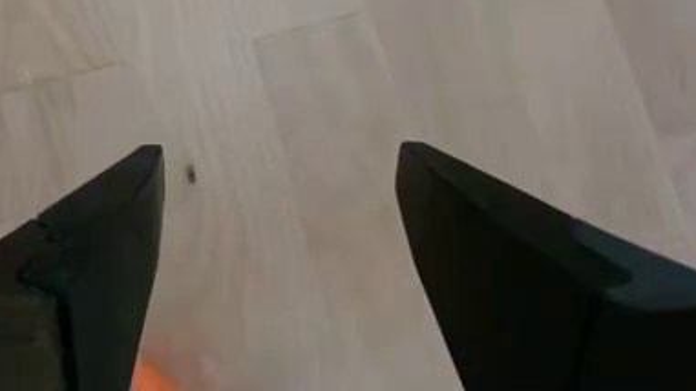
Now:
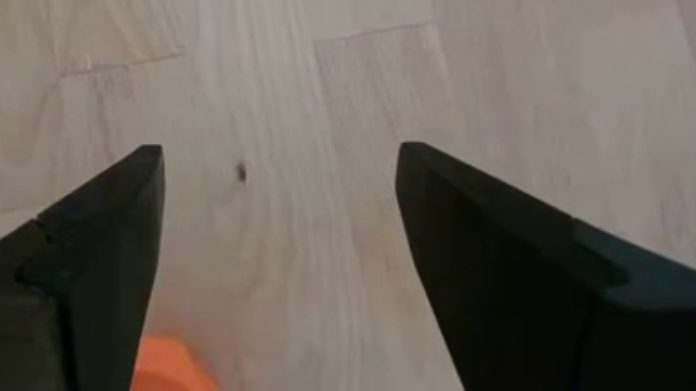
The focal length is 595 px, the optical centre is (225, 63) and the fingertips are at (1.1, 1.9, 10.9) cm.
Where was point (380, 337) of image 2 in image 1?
[338, 330]
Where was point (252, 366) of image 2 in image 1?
[212, 366]
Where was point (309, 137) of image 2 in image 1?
[254, 136]
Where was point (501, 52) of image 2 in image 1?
[435, 37]
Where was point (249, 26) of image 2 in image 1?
[187, 29]
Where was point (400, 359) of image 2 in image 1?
[360, 351]
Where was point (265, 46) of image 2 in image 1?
[205, 48]
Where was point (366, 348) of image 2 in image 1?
[325, 344]
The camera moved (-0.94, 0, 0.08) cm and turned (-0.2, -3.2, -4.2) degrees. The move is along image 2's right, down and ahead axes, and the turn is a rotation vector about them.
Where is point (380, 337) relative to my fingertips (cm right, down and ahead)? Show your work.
Same point in image 1: (338, 330)
Lens distortion: small
With the camera's turn undone = (338, 330) rotated by (0.2, 3.2, 4.2) degrees = (352, 339)
Disparity in x = 352 - 380 = -28 px
Pixels from centre = 352 - 225 = 127 px
Depth = (focal length · move right - pixels from centre · move ahead) / disparity = (595 · (-0.94) - 127 · 0.08) / (-28) = (-559.3 - 10.16) / (-28) = -569.46 / (-28) = 20.3 cm
Right of the camera = (x - centre x) · depth / focal length = (380 - 225) · 20.3 / 595 = 5.3 cm
Down from the camera = (y - centre y) · depth / focal length = (337 - 63) · 20.3 / 595 = 9.3 cm
Offset = (right, down, depth) - fingertips = (5.3, 9.3, 20.3) - (1.1, 1.9, 10.9) = (4.2, 7.4, 9.4) cm
Would the fingertips close on that exact spot? no
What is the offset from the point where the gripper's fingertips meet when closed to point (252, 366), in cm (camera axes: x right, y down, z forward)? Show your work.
Same point in image 1: (212, 366)
Lens distortion: small
With the camera's turn undone = (212, 366) rotated by (0.2, 3.2, 4.2) degrees = (223, 363)
Disparity in x = 223 - 252 = -29 px
Pixels from centre = 223 - 225 = -2 px
Depth = (focal length · move right - pixels from centre · move ahead) / disparity = (595 · (-0.94) - (-2) · 0.08) / (-29) = (-559.3 - (-0.16)) / (-29) = -559.14 / (-29) = 19.3 cm
Right of the camera = (x - centre x) · depth / focal length = (252 - 225) · 19.3 / 595 = 0.9 cm
Down from the camera = (y - centre y) · depth / focal length = (366 - 63) · 19.3 / 595 = 9.8 cm
Offset = (right, down, depth) - fingertips = (0.9, 9.8, 19.3) - (1.1, 1.9, 10.9) = (-0.2, 7.9, 8.4) cm
Would the fingertips close on that exact spot? no
